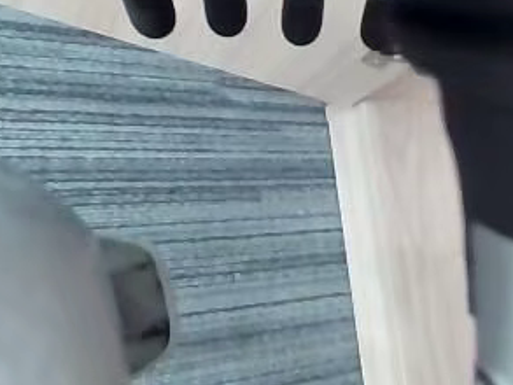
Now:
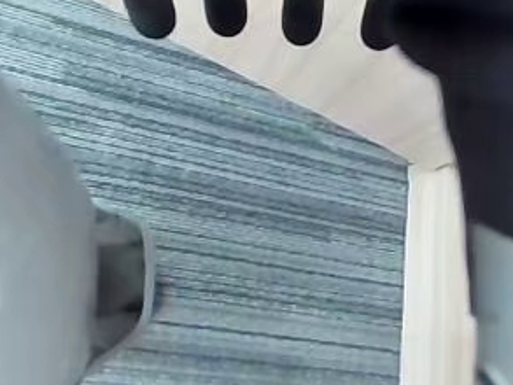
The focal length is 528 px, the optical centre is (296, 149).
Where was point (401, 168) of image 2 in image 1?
[319, 111]
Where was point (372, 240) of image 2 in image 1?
[303, 190]
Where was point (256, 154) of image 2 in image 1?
[164, 126]
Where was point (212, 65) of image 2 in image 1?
[90, 35]
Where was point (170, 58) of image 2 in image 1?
[40, 35]
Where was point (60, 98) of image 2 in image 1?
out of view
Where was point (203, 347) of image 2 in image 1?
hidden
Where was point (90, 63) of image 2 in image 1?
out of view
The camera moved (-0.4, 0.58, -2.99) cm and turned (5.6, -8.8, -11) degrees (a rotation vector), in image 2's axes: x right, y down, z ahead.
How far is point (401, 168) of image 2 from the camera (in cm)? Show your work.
Same point in image 1: (319, 111)
Lens distortion: small
Without the rotation = (319, 111) rotated by (-5.6, 8.8, 11) degrees = (403, 175)
Parallax in y = 175 - 168 = 7 px, too small to triangulate
Estimated depth: about 57.7 cm
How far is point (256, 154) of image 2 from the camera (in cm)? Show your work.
Same point in image 1: (164, 126)
Lens distortion: small
Without the rotation = (164, 126) rotated by (-5.6, 8.8, 11) degrees = (249, 161)
Parallax in x = 249 - 256 = -7 px, too small to triangulate
Estimated depth: about 51.9 cm
